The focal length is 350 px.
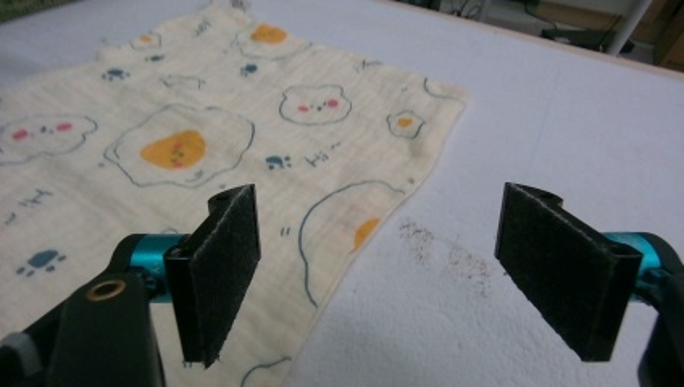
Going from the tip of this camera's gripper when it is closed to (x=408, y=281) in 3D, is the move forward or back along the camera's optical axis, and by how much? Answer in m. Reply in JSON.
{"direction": "forward", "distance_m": 0.050}

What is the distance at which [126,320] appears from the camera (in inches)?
2.08

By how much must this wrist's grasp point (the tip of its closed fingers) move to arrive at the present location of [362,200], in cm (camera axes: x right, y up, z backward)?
(0.3, 0.2, -8.3)

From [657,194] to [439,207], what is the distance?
0.448ft

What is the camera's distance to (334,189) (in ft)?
0.66

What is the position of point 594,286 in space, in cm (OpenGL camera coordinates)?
(4.9, -1.8, -6.8)

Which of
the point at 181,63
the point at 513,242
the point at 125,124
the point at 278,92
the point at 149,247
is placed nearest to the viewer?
the point at 149,247

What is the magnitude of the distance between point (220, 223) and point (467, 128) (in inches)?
8.23

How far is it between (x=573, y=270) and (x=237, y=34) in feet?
1.13

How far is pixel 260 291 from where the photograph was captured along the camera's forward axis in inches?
6.14

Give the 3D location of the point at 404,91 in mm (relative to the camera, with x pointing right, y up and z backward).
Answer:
(49, 81, -277)

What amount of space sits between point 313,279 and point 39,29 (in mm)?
371

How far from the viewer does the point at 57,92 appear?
0.843 feet

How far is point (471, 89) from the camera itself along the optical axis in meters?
0.28

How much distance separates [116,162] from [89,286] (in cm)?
17.7

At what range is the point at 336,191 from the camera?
20.0 cm

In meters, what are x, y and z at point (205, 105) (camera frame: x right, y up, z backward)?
(-0.098, 0.063, -0.252)

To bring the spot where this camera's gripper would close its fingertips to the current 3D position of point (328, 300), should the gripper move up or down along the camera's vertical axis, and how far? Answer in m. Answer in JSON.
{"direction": "down", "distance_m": 0.041}

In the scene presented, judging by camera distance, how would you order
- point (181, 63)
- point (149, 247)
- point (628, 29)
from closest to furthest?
1. point (149, 247)
2. point (181, 63)
3. point (628, 29)

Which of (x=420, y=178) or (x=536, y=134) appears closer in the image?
(x=420, y=178)

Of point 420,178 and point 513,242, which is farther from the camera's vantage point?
point 420,178

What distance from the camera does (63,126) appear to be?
23.0 centimetres

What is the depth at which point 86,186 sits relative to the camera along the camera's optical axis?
0.19 m

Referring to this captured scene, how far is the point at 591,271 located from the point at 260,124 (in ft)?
0.69

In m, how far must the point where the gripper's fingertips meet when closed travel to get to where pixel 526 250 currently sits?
0.05

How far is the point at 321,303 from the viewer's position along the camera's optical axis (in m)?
0.15

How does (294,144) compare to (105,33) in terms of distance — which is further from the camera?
(105,33)
